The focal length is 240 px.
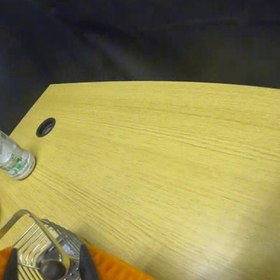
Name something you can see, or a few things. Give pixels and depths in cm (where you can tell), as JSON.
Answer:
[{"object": "wooden counter", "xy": [196, 176], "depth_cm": 25.5}, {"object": "wire basket", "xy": [44, 260]}]

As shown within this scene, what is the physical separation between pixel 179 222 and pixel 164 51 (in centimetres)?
51.0

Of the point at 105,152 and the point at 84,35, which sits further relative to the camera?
the point at 84,35

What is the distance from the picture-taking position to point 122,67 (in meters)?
0.706

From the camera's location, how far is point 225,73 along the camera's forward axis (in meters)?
0.527

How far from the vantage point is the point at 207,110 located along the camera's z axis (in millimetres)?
308

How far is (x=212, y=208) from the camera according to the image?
22.1 centimetres

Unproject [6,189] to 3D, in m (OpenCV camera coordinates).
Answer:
(-0.257, 0.113, 0.404)

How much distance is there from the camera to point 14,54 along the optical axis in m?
0.546

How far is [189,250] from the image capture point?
0.199 meters

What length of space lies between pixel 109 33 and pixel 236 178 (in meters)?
0.564

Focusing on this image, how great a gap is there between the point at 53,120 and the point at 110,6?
0.372 m

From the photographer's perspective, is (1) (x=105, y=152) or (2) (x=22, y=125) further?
(2) (x=22, y=125)

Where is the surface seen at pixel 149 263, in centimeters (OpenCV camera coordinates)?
(1.9, 13.5, 20.6)

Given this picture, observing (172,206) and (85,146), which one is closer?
(172,206)

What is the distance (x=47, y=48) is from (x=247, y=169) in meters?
0.633

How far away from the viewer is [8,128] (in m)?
0.568

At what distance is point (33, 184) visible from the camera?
378 millimetres
